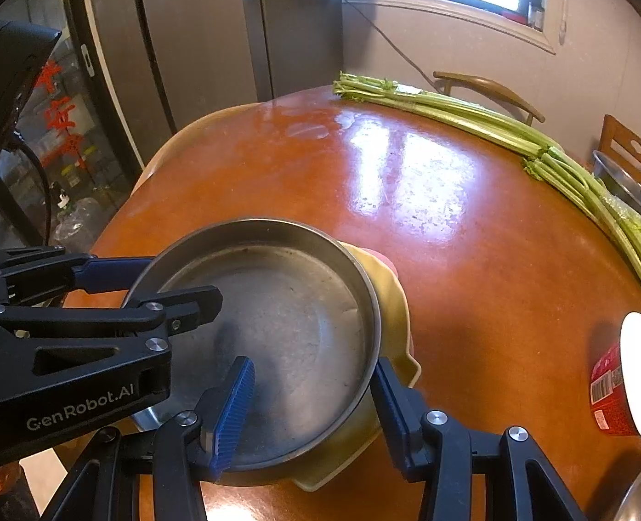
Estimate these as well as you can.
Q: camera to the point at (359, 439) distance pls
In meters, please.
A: Approximately 0.106 meters.
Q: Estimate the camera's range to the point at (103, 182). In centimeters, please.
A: Close to 126.7 centimeters.
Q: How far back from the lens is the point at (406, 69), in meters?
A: The point at (406, 69) sits about 1.024 meters away.
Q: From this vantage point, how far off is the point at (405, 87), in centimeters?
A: That's 40.9 centimeters.
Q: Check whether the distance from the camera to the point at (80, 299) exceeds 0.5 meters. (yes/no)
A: No.
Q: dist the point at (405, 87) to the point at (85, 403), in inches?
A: ~21.1 inches
